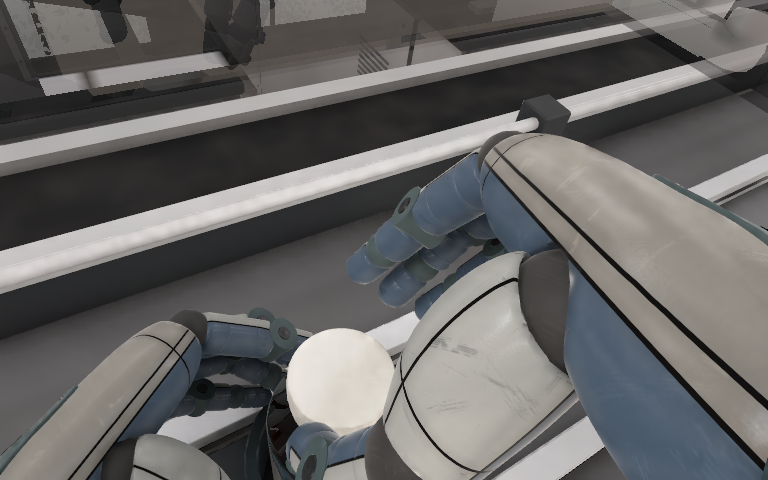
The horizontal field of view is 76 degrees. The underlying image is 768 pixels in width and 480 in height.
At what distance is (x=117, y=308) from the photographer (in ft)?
1.21

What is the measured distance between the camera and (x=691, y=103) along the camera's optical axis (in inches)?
25.90

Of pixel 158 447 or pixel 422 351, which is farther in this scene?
pixel 158 447

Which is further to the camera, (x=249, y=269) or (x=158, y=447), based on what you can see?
(x=249, y=269)

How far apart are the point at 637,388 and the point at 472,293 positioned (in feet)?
0.10

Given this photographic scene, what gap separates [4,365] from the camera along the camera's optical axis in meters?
0.33

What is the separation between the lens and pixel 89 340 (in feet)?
1.15

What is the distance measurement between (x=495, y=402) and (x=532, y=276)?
2.2 cm

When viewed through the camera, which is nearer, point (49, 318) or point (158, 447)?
point (158, 447)

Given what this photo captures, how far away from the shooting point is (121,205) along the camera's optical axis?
367 millimetres

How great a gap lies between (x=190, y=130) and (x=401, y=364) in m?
0.39

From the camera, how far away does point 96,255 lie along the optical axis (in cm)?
26.2

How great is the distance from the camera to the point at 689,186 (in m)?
0.56

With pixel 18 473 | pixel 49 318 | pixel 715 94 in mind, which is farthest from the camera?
pixel 715 94

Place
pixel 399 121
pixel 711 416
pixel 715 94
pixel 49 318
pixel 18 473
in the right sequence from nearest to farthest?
pixel 711 416 → pixel 18 473 → pixel 49 318 → pixel 399 121 → pixel 715 94

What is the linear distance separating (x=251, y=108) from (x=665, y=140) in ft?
1.64

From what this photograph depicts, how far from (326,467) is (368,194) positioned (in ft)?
1.09

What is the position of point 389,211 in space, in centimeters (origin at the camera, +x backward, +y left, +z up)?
(-47.1, -0.5, 2.7)

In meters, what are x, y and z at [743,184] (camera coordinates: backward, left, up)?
(-0.526, -0.384, 0.059)

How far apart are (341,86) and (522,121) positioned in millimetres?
190

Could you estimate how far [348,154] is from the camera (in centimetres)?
43.8

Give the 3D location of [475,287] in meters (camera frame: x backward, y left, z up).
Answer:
(-0.086, -0.016, -0.008)

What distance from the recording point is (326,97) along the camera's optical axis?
0.48 meters
